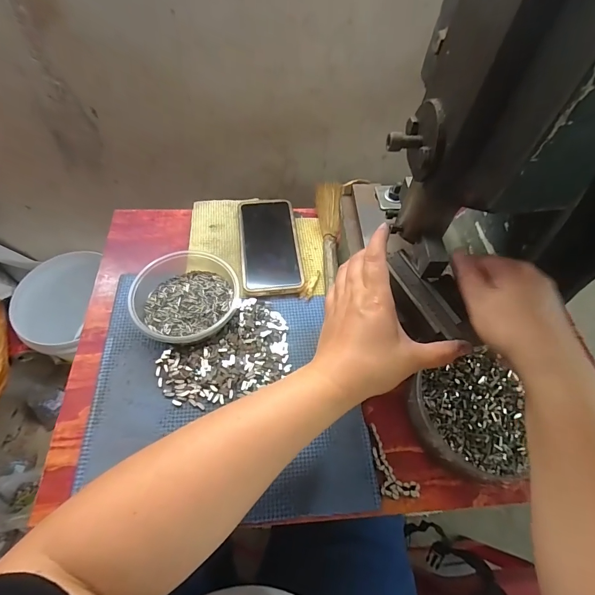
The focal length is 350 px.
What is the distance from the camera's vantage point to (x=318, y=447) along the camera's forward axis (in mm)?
345

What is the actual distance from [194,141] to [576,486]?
2.263 ft

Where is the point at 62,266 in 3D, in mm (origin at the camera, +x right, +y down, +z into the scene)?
(-627, -84, 946)

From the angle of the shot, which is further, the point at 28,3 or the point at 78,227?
the point at 78,227

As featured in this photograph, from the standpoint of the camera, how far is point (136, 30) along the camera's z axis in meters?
0.50

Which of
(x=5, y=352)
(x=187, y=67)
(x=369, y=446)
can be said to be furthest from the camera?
(x=5, y=352)

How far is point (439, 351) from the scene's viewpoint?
11.35 inches

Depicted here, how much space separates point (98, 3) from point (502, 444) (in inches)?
28.16

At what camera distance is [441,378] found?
1.246 feet

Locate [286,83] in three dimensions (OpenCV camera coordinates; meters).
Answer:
(-0.016, -0.322, 0.533)

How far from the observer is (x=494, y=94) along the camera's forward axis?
0.664 ft

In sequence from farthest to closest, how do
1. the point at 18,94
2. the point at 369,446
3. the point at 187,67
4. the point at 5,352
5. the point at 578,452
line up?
the point at 5,352 → the point at 18,94 → the point at 187,67 → the point at 369,446 → the point at 578,452

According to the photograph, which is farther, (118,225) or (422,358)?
(118,225)

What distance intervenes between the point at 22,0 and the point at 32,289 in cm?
63.9

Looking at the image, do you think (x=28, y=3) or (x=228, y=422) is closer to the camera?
(x=228, y=422)

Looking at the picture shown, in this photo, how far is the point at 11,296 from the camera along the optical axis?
86.1cm

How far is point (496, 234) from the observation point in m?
0.36

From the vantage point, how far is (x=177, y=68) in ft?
1.77

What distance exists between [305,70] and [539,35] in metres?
0.41

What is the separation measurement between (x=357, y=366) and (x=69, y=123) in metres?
0.68

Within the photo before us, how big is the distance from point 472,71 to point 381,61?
1.074ft

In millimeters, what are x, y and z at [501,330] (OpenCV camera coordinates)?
(149, 24, 259)

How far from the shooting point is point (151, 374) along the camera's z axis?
37.9 centimetres
